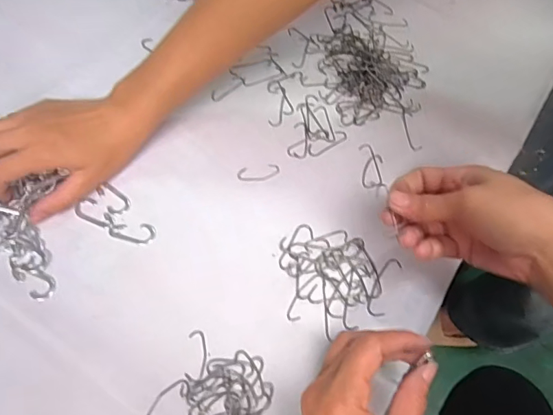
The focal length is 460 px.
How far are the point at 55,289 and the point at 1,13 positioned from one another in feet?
1.025

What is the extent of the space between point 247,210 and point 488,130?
0.804 feet

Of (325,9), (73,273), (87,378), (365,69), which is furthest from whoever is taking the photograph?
(325,9)

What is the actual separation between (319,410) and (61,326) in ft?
0.678

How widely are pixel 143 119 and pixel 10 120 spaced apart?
103 mm

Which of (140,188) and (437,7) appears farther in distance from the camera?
(437,7)

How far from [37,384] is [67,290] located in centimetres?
6.8

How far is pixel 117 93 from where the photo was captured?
15.22 inches

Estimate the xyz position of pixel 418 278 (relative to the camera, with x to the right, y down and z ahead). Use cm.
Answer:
(11.3, 5.6, 36.5)

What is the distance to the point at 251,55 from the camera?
46.8 cm

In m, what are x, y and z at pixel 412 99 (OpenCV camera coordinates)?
(0.134, -0.107, 0.454)

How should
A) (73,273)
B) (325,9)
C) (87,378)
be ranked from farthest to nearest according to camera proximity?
(325,9) → (73,273) → (87,378)

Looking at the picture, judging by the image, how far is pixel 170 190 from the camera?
399mm

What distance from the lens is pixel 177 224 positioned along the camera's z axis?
38.4 cm

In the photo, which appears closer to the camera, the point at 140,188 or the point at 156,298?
the point at 156,298

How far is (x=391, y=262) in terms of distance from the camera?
1.226ft

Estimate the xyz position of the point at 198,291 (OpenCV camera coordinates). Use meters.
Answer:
(-0.061, 0.066, 0.359)

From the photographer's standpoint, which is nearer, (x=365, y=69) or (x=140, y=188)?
(x=140, y=188)

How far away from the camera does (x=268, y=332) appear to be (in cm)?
34.6

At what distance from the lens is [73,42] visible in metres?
0.470

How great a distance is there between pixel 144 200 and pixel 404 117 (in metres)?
0.256

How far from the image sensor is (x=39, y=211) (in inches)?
14.66

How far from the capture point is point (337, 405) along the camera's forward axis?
251mm
